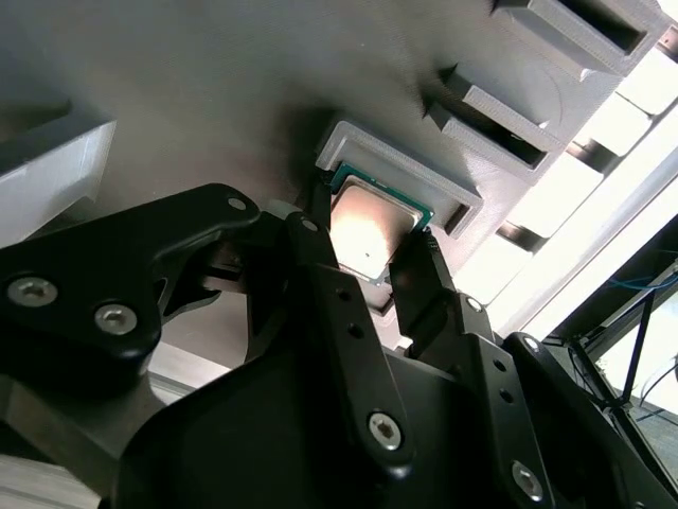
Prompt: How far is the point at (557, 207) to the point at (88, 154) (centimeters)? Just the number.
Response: 17.5

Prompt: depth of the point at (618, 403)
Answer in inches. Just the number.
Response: 37.4

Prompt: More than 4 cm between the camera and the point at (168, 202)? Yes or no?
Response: Yes.

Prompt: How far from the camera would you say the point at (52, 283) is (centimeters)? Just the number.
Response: 6.6

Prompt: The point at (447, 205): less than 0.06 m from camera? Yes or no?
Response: No.

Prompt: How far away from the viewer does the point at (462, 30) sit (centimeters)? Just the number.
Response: 12.8

